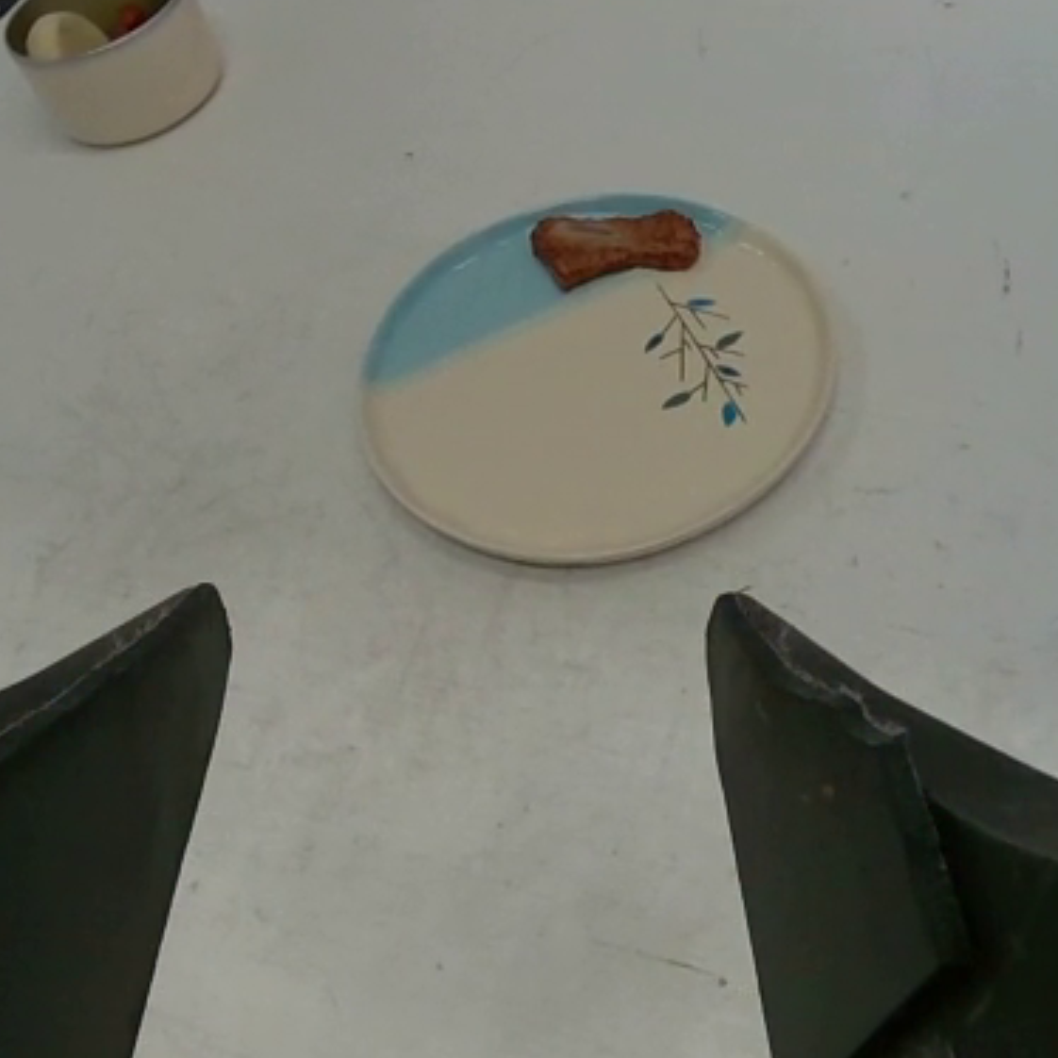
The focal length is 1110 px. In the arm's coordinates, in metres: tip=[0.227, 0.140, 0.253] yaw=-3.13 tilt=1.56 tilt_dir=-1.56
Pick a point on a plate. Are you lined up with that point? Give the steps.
Plate: at (595, 454)
Spot straight below the gripper: (661, 1033)
Gap right in the image ≈ -0.008 m
Gap up in the image ≈ 0.219 m
Image right, in the arm's axes = (cos(yaw), sin(yaw)) = (cos(-3.13), sin(-3.13)) = (-1.000, -0.012)
Image up, in the arm's axes = (-sin(yaw), cos(yaw)) = (0.012, -1.000)
Move = gap right · image right + gap up · image up = -0.008 · (-1.000, -0.012) + 0.219 · (0.012, -1.000) = (0.011, -0.219) m
Goal = tip + move = (0.227, 0.140) + (0.011, -0.219) = (0.238, -0.079) m
Length of the move = √(0.011² + (-0.219)²) = 0.219 m
Lined up (within 0.02 m)? 0.219 ≥ 0.02, so no
